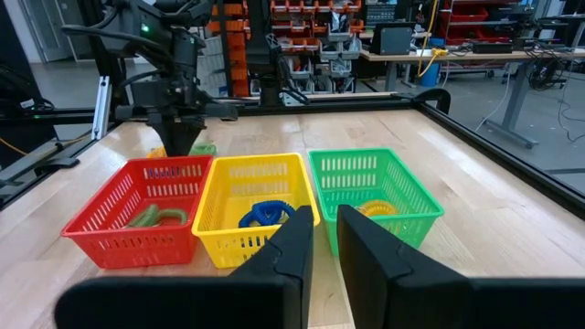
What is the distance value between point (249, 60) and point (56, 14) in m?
5.535

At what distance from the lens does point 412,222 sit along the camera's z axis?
26.4 cm

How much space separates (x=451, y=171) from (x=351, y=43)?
6.261ft

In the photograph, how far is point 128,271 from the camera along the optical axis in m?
0.282

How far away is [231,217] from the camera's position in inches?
13.88

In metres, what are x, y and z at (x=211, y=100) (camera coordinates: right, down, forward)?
(-0.121, -0.097, 0.429)

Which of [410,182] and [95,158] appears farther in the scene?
[95,158]

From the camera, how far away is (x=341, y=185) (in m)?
0.398

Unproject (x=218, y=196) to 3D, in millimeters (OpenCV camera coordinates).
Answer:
(-90, 34, 348)

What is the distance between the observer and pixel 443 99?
28.68 inches

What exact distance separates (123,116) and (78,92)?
3619 millimetres

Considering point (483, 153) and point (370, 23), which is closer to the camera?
point (483, 153)

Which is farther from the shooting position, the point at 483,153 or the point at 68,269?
the point at 483,153

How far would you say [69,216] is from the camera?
36.5cm

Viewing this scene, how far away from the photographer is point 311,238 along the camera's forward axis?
83 mm

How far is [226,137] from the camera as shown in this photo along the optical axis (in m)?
0.591

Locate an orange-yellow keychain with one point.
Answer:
(377, 209)

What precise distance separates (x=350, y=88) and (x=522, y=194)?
6.663 feet
